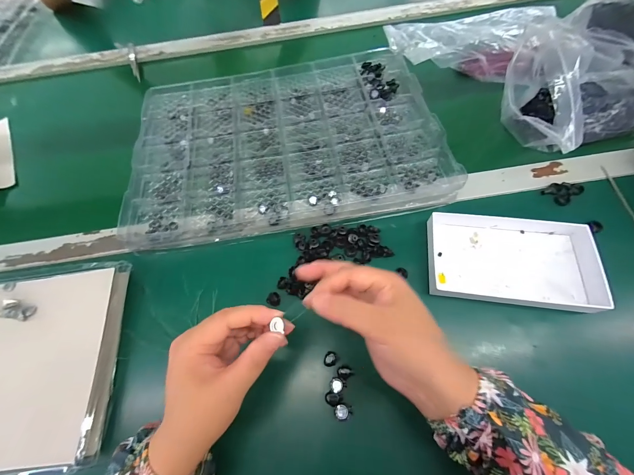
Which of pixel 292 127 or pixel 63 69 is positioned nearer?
pixel 292 127

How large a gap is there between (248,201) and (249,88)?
24.0cm

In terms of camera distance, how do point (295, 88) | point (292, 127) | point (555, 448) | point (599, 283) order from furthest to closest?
point (295, 88) → point (292, 127) → point (599, 283) → point (555, 448)

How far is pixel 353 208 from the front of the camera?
1.205 feet

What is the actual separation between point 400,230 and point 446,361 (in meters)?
0.20

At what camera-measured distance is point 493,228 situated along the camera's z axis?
13.72 inches

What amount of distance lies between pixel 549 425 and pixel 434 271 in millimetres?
166

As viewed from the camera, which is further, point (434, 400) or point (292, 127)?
point (292, 127)

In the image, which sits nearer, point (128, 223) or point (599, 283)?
point (599, 283)

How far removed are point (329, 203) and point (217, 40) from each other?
1.643ft

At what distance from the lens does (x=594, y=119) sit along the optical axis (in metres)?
0.39

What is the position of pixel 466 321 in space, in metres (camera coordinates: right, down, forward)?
(0.170, 0.095, 0.310)

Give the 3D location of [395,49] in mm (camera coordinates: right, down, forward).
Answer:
(139, -332, 481)

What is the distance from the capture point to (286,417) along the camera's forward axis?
315 millimetres

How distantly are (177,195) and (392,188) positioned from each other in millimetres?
298

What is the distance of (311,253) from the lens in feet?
1.14

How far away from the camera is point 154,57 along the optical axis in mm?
582

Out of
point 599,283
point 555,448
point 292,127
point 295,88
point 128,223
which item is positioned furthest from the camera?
point 295,88

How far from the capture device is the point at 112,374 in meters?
0.30

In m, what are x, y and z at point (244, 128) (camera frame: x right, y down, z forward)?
(-0.118, -0.178, 0.444)

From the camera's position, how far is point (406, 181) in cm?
37.2

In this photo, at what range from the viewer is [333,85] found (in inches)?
18.92

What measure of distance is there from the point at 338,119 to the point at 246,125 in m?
0.15
